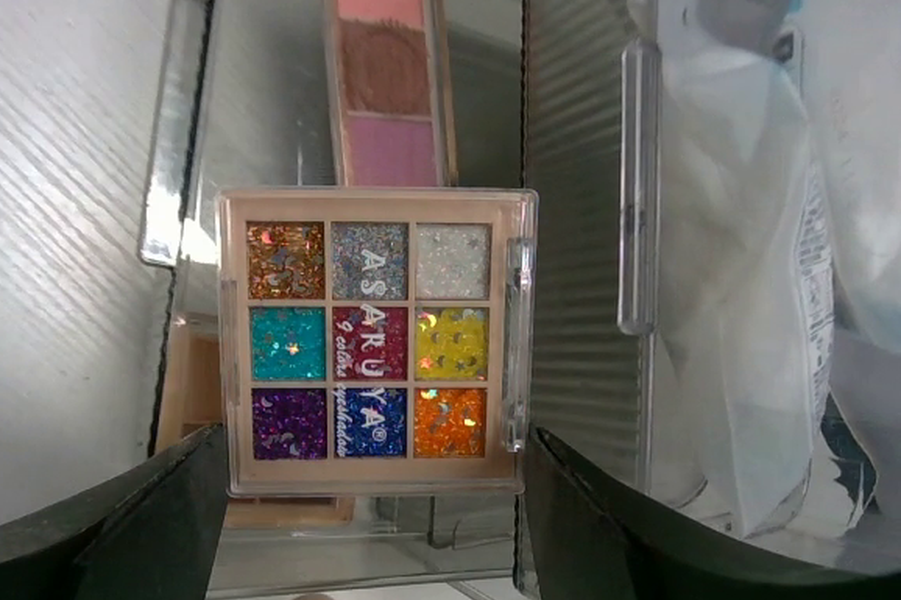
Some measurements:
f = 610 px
Work out whether the glitter palette or the open drawer is the more distant one.
Answer: The open drawer
would the glitter palette be more than 13 centimetres across
Answer: No
Distance from the open drawer @ (572,178) to the glitter palette @ (371,343), in centimetres?
Answer: 7.8 centimetres
